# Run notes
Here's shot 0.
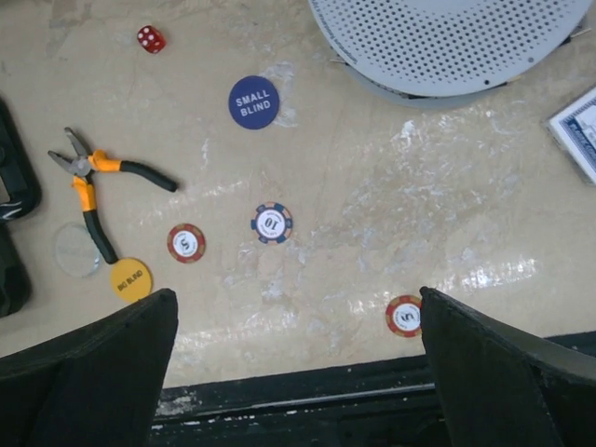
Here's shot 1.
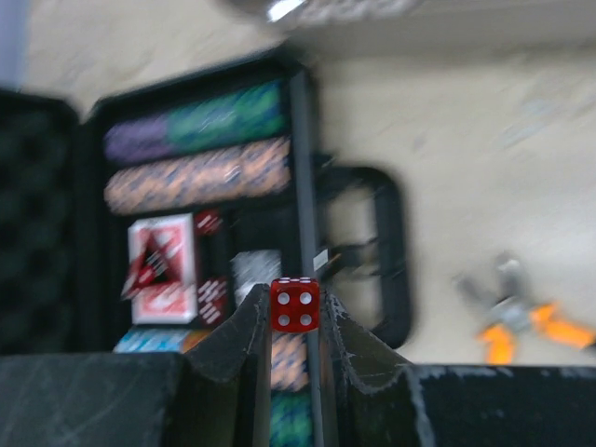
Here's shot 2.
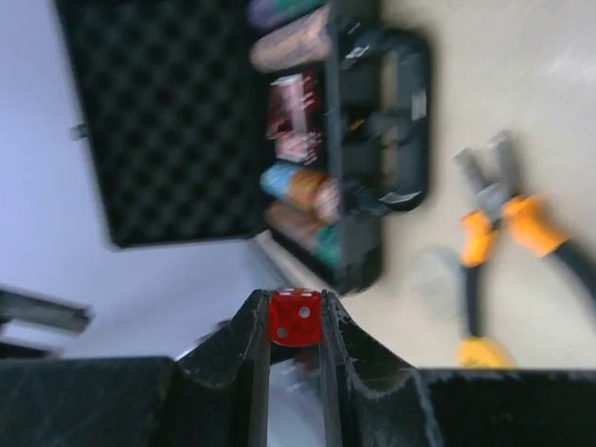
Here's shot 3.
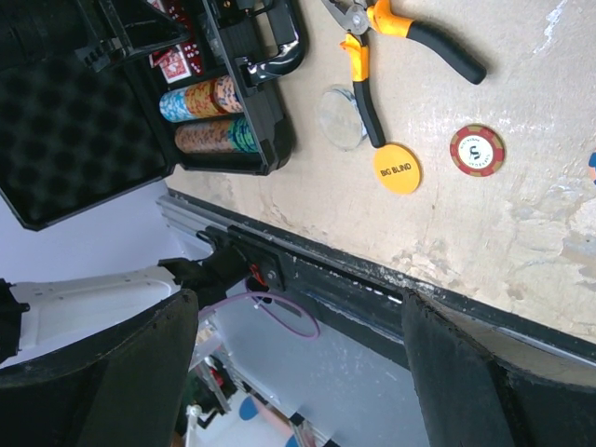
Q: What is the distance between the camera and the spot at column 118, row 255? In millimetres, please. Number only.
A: 835
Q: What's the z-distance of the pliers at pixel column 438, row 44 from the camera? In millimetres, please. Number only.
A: 262
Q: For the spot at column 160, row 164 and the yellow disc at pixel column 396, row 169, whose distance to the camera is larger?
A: spot at column 160, row 164
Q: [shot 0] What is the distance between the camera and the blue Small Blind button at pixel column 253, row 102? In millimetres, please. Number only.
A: 370
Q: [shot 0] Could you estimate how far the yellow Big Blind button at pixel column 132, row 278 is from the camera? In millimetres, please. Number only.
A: 422
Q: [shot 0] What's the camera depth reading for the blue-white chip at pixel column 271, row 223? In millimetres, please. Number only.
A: 384
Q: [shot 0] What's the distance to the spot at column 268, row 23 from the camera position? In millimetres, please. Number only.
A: 360
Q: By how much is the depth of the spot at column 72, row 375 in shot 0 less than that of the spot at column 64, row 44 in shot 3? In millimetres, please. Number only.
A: 278
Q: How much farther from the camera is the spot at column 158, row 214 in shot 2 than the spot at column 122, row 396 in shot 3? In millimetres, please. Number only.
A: 474
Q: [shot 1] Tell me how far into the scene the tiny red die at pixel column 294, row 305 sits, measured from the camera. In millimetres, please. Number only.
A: 137
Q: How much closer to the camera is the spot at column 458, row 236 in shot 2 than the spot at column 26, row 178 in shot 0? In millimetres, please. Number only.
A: 127
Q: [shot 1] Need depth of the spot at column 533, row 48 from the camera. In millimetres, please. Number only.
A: 276
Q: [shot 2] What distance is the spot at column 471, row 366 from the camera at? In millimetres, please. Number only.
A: 33
